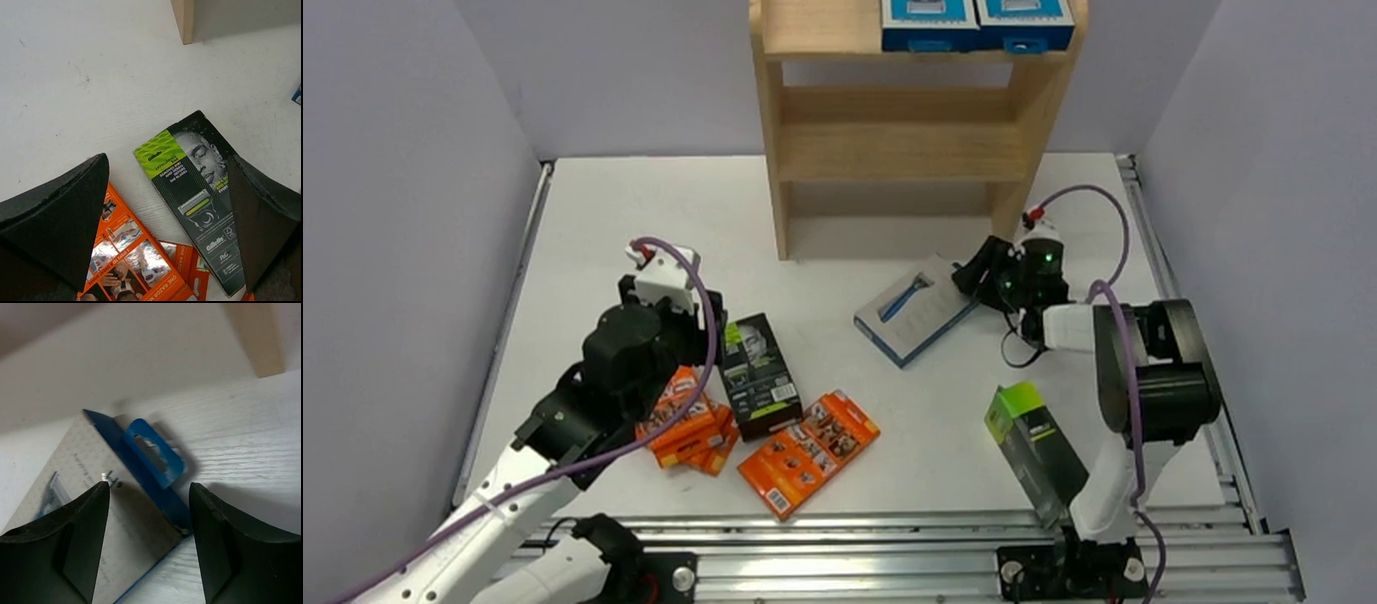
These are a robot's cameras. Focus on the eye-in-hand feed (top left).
lens-to-black-and-lime box at [193, 194] distance: 31.0 centimetres
the black-and-lime box at [193, 194] side-to-side offset from the jaws: right: 2.0 centimetres
